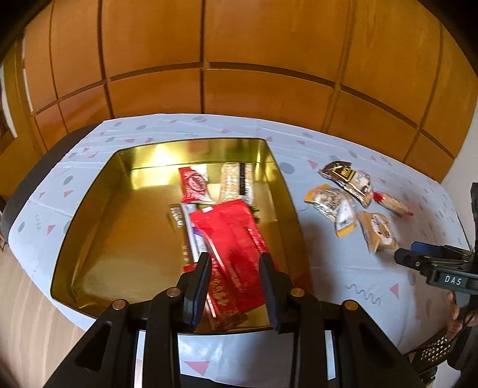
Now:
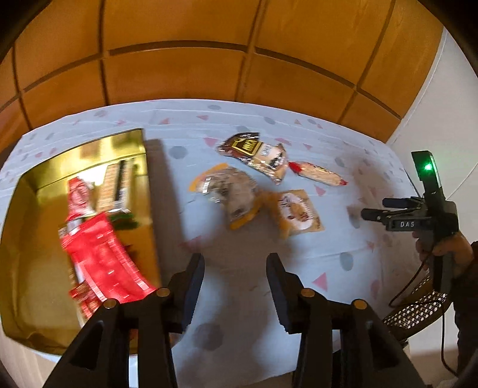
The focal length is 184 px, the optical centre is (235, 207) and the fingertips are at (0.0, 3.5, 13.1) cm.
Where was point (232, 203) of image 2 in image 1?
[341, 214]
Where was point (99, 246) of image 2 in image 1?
[236, 228]
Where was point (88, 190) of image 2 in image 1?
[204, 181]
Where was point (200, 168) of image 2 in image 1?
[308, 184]
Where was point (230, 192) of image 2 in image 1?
[340, 206]
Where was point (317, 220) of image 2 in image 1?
[394, 239]
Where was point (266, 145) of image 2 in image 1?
[358, 174]
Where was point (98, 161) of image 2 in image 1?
[211, 158]
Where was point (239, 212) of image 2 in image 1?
[345, 223]
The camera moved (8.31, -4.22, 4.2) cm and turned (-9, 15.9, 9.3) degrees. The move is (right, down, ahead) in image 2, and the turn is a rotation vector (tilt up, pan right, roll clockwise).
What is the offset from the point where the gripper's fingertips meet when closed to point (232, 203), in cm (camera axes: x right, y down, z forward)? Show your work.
In image 1: (341, 214)
Lens distortion: too large to triangulate
Depth ≈ 22.6 cm
Right of the camera = (x - centre x) * depth / focal length = (232 - 235) * 22.6 / 184 = -0.4 cm
Down from the camera = (y - centre y) * depth / focal length = (203 - 207) * 22.6 / 184 = -0.5 cm
From the fingertips = (right, down, depth) - fingertips = (-0.4, -0.5, 22.6) - (0.0, 3.5, 13.1) = (-0.4, -4.0, 9.5) cm
Is that point where the fingertips would close? no
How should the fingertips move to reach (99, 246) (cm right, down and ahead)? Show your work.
In image 1: (236, 228)
Lens distortion: too large to triangulate
Depth ≈ 13.9 cm
Right of the camera ≈ -13.2 cm
Down from the camera ≈ 3.9 cm
From the fingertips = (right, down, depth) - fingertips = (-13.2, 3.9, 13.9) - (0.0, 3.5, 13.1) = (-13.2, 0.4, 0.8) cm
Is that point where the fingertips would close? no
